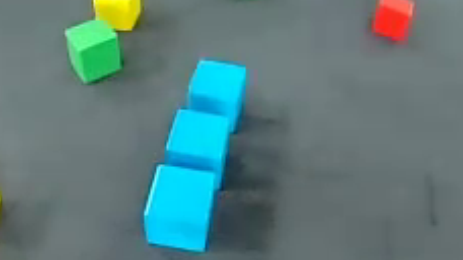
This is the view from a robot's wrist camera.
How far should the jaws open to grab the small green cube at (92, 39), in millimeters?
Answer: 35 millimeters
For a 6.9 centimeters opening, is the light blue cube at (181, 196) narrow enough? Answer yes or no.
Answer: yes
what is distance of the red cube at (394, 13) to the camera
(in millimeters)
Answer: 330 millimeters
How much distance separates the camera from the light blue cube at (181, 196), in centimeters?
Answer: 20.1 centimeters
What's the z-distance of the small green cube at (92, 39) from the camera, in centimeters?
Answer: 28.2 centimeters
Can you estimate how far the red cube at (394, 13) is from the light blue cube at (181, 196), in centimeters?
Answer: 25.4 centimeters
